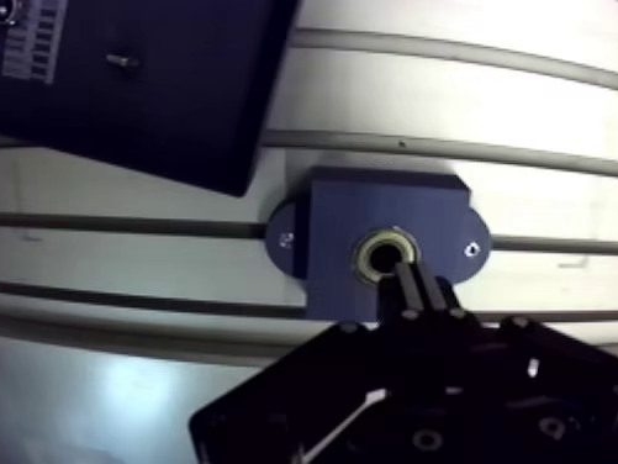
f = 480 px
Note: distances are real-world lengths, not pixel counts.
The straight-line distance between pixel (167, 338) and pixel (3, 270) is 12.2 centimeters.
Pixel (3, 270) lies at roughly 26.5 centimeters from the camera.
Pixel (337, 173) is at a depth of 22.2 centimeters.
The camera depth at pixel (429, 298) is 14.7 centimeters.
Pixel (403, 130) and pixel (510, 285) sit about 11.4 centimeters from each other.
